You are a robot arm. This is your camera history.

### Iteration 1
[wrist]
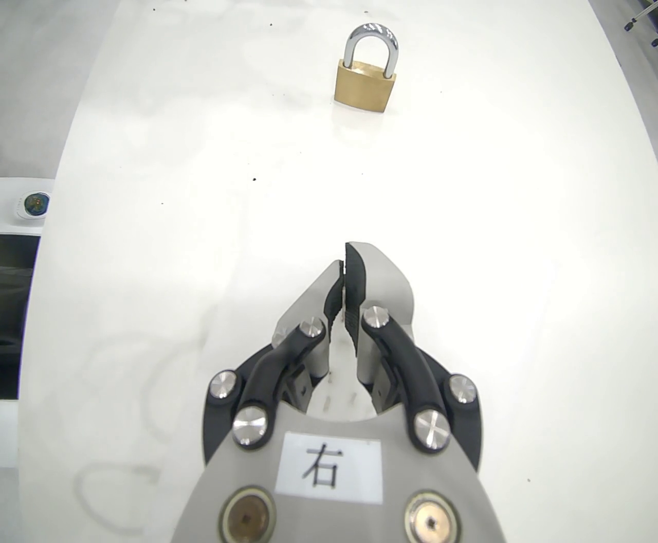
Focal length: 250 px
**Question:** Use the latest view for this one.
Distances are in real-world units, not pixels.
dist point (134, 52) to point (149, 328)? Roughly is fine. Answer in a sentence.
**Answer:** My estimate is 10in.


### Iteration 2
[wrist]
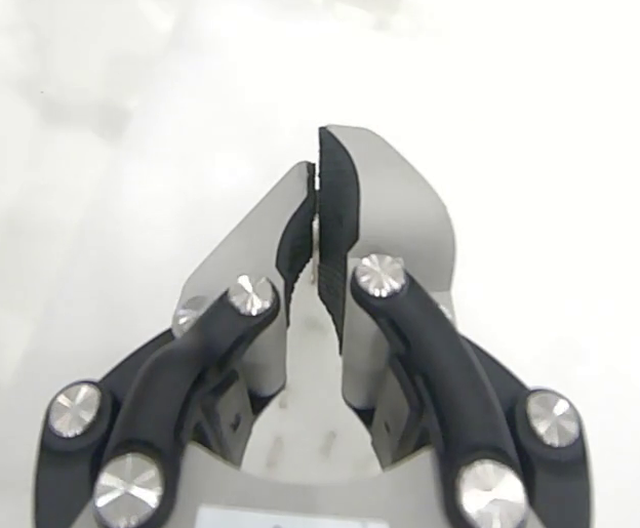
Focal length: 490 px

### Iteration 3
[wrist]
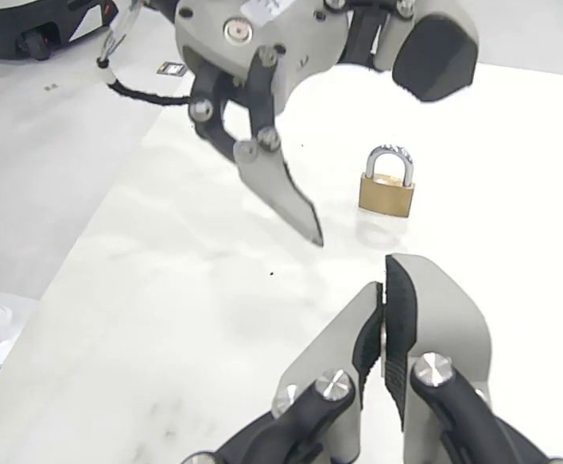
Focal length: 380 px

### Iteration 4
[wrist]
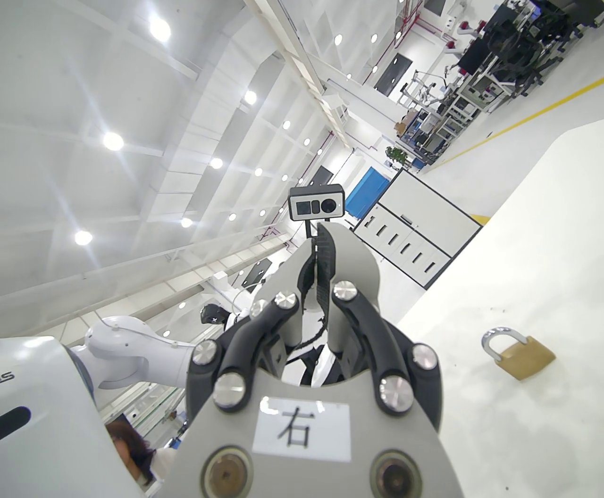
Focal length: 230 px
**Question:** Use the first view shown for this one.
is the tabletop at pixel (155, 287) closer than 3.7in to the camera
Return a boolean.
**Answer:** false

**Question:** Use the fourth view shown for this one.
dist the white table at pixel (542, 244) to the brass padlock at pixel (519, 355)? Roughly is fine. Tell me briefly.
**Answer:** ~7in

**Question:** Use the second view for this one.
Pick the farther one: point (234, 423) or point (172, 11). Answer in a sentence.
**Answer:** It's point (172, 11).

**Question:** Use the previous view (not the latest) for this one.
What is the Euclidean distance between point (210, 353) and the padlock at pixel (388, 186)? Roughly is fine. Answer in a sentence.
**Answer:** I'd say 7in.

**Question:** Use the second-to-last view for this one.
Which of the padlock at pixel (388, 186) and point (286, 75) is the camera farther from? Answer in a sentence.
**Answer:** The padlock at pixel (388, 186) is more distant.

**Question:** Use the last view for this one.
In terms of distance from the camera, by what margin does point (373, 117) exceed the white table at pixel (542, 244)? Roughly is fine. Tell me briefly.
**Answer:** Just about 186in.

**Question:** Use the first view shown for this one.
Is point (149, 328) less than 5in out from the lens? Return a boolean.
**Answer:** false

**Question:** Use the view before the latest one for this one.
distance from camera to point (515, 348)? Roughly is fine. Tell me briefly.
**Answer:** Estimated at 9in.

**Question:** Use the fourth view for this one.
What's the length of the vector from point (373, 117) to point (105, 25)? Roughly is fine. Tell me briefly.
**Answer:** About 186in apart.

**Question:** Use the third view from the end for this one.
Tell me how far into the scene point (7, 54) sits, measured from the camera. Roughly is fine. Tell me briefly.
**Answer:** Roughly 8in.

